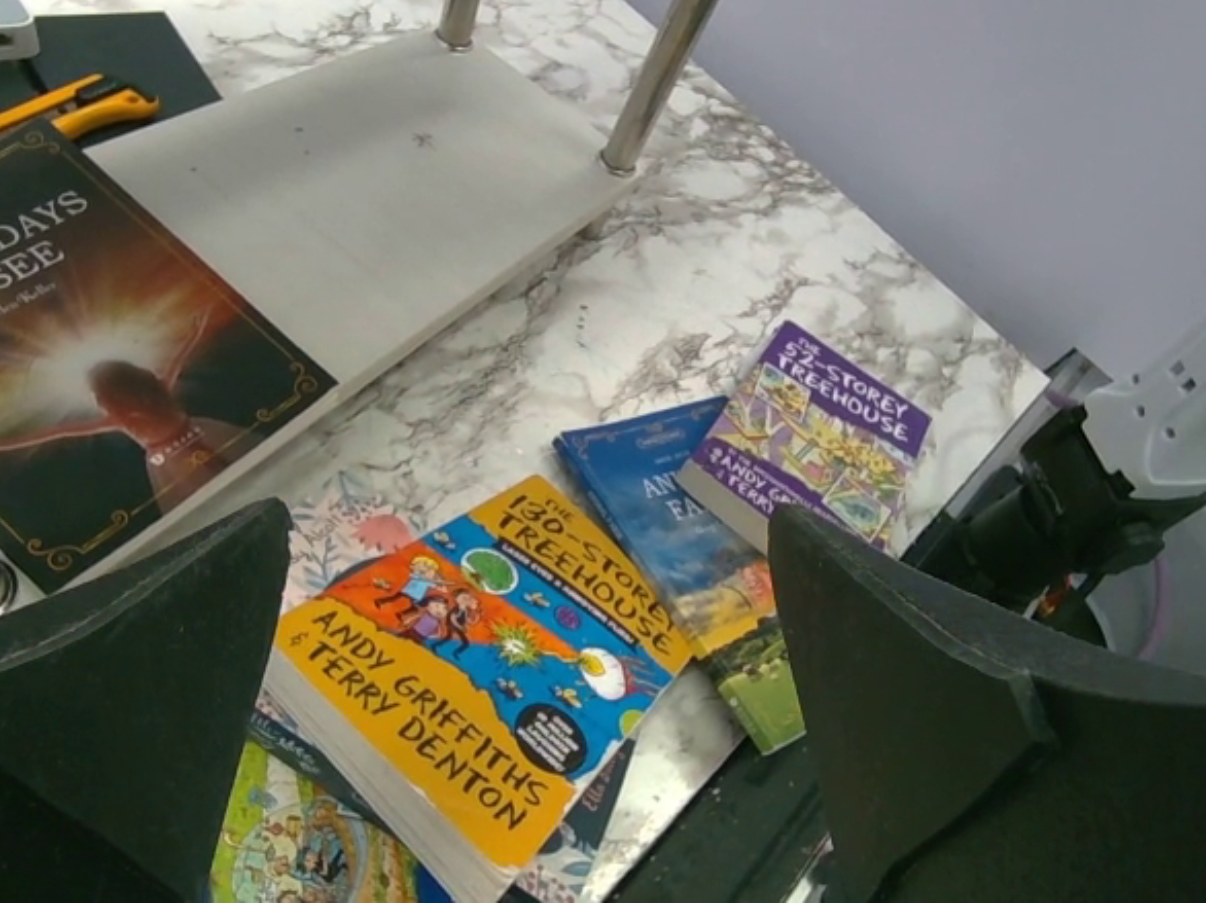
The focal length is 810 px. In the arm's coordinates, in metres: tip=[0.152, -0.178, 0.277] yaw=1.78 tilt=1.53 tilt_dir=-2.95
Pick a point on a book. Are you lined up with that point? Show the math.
Book: at (468, 675)
Spot straight below the gripper: (386, 764)
Gap right in the image ≈ 0.030 m
Gap up in the image ≈ 0.042 m
Image right, in the arm's axes = (cos(yaw), sin(yaw)) = (cos(1.78), sin(1.78)) = (-0.208, 0.978)
Image up, in the arm's axes = (-sin(yaw), cos(yaw)) = (-0.978, -0.208)
Move = gap right * image right + gap up * image up = 0.030 * (-0.208, 0.978) + 0.042 * (-0.978, -0.208) = (-0.047, 0.021) m
Goal = tip + move = (0.152, -0.178) + (-0.047, 0.021) = (0.105, -0.157) m
Distance to move = sqrt((-0.047)^2 + 0.021^2) = 0.051 m
Lined up (within 0.02 m)? 0.051 >= 0.02, so no
